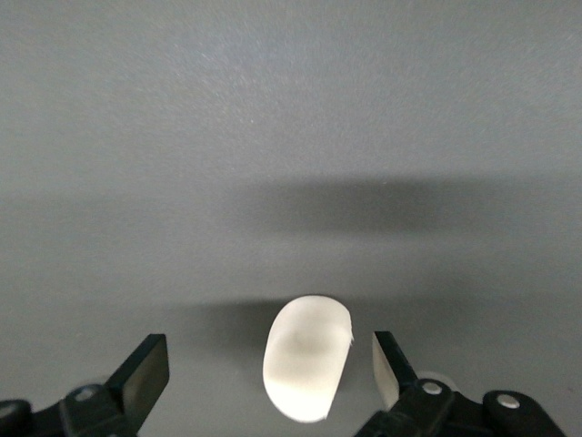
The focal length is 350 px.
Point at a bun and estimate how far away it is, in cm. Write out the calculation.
Location: (308, 357)
Opposite edges: (285, 415), (324, 296)
Apparent span = sqrt((324 - 285)^2 + (415 - 296)^2) = 125 px
Actual span: about 6.6 cm
Depth = focal length * actual span / apparent span = 350 * 6.6 / 125 = 18.5 cm
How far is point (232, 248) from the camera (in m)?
0.204
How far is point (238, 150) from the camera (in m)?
0.191
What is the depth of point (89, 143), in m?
0.196
